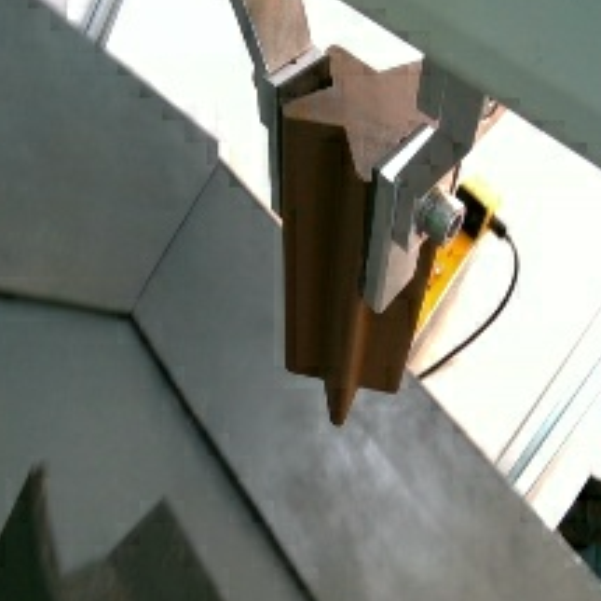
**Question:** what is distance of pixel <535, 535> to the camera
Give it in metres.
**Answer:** Approximately 0.395 m.

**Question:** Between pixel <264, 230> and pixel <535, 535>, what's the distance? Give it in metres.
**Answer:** Approximately 0.384 m.

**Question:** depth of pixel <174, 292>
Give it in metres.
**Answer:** Approximately 0.496 m.

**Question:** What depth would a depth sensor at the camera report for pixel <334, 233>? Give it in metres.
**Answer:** Approximately 0.141 m.

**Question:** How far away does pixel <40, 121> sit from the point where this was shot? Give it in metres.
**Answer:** Approximately 0.397 m.

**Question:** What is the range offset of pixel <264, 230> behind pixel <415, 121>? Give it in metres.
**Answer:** Approximately 0.419 m.

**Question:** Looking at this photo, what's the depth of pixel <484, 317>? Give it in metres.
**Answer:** Approximately 0.531 m.

